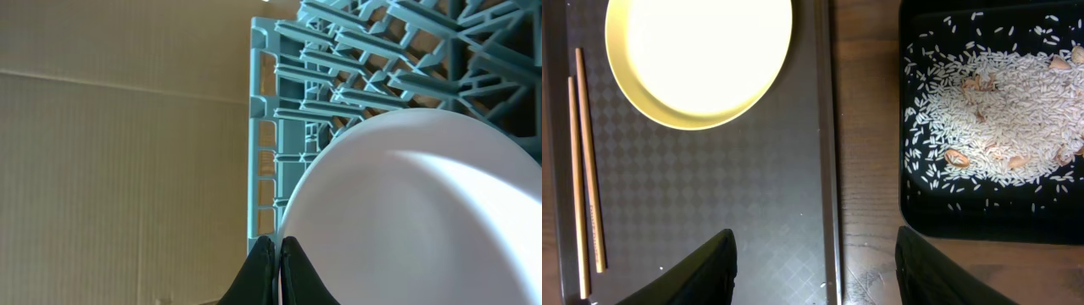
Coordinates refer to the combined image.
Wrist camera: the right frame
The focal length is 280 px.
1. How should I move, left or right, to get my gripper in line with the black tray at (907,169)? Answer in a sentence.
To bring the tool in line with the black tray at (907,169), nudge it right.
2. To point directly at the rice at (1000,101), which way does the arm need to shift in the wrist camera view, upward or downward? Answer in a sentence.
To line up on the rice at (1000,101), the camera view shows the gripper should go up.
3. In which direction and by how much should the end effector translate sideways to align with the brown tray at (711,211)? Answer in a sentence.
The lateral move that lines the hand up with the brown tray at (711,211) is 3.8 inches left.
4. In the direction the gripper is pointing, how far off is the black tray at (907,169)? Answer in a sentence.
Looking down the gripper's axis, the fingertips are behind the black tray at (907,169) by 5.3 inches.
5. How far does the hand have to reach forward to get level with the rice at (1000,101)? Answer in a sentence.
The approach depth from the fingertips to the rice at (1000,101) is about 5.5 inches.
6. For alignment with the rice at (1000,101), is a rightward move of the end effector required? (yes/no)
yes
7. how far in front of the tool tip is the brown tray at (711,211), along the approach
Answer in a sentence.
The brown tray at (711,211) lies ahead of the gripper tips, along the gripper axis, by 5.8 inches.
